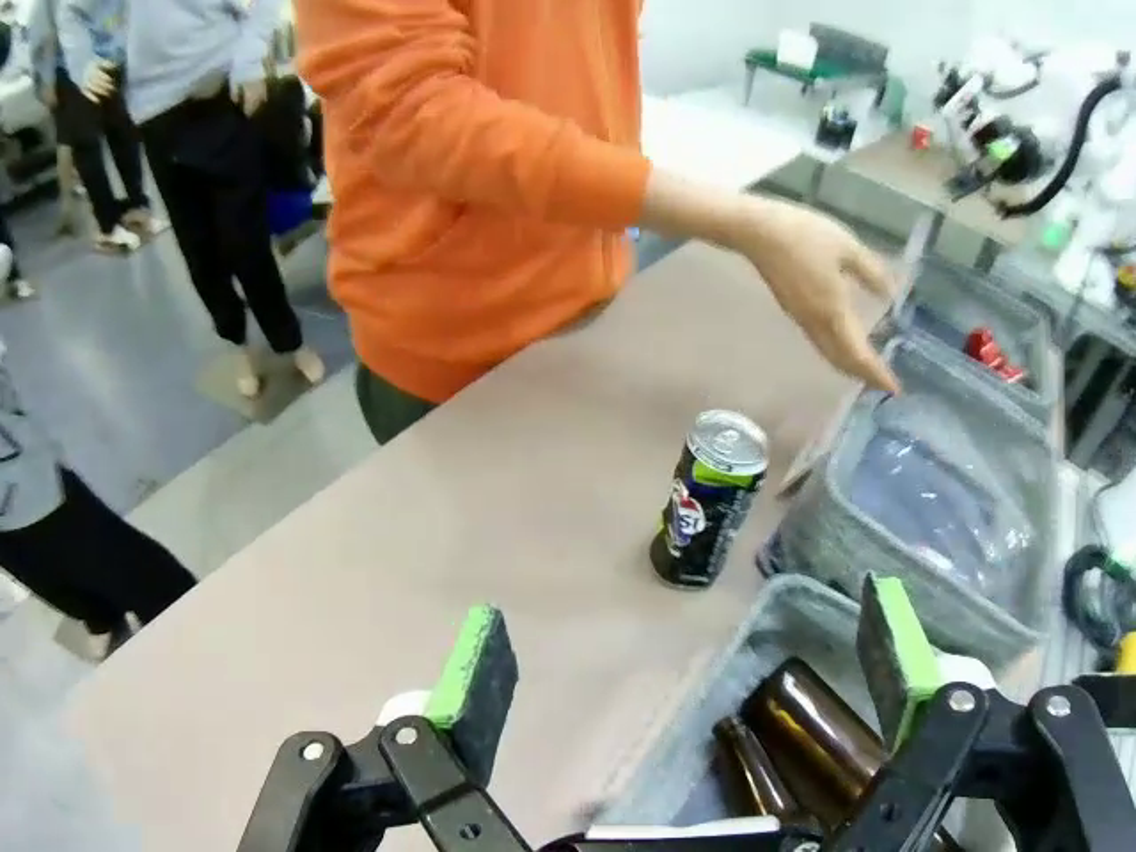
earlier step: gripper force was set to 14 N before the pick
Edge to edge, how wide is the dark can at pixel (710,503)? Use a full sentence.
To grasp the dark can at pixel (710,503), the gripper must open about 5.5 centimetres.
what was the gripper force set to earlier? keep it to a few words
14 N
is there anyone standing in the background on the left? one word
yes
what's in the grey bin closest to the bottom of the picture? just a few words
brown glass bottles
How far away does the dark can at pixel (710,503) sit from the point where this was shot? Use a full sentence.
The image puts the dark can at pixel (710,503) at a depth of 42.3 centimetres.
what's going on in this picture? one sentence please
a robot gripper faces a table with a dark soda can and some grey bins, while a person in an orange top reaches toward one of the bins.
